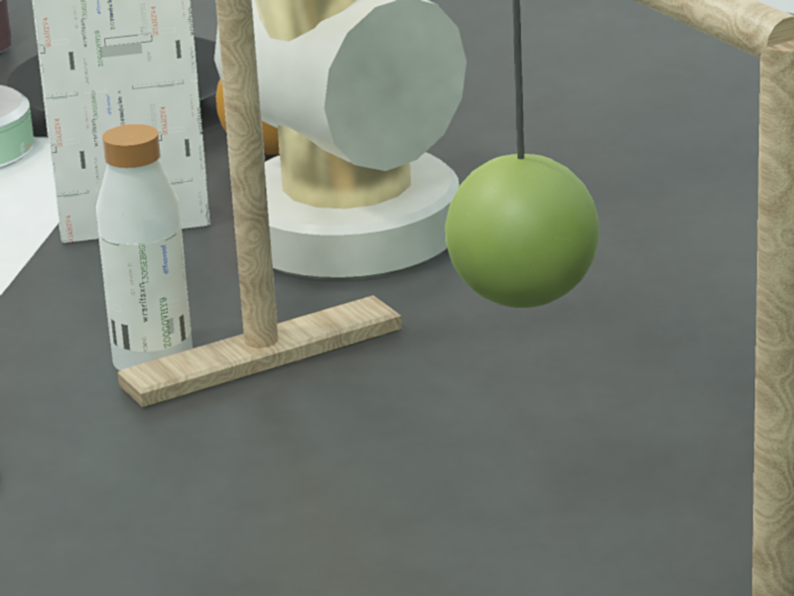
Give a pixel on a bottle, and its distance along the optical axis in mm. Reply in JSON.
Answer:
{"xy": [141, 250], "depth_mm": 1342}

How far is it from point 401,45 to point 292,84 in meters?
0.066

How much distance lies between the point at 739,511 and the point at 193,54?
47.4cm

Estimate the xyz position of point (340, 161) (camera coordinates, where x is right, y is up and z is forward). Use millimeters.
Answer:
(-33, 80, 1465)

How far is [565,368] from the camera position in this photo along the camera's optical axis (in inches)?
53.51

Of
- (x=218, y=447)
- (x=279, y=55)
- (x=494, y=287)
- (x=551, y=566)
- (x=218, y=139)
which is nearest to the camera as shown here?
(x=494, y=287)

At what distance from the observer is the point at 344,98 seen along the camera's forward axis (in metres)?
1.419

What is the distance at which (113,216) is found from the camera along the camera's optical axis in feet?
4.385

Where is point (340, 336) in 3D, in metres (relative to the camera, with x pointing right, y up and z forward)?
(-0.031, -0.021, 1.388)

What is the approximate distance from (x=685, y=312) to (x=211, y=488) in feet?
1.015

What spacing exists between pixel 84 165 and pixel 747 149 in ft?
1.402

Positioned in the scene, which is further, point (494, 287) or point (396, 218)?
point (396, 218)

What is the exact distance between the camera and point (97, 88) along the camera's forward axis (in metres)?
1.498

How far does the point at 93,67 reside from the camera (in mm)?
1492

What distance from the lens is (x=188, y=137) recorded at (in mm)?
1521

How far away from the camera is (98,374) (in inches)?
54.27

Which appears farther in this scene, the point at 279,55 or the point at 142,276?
the point at 279,55

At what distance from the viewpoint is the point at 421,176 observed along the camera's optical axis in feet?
4.975
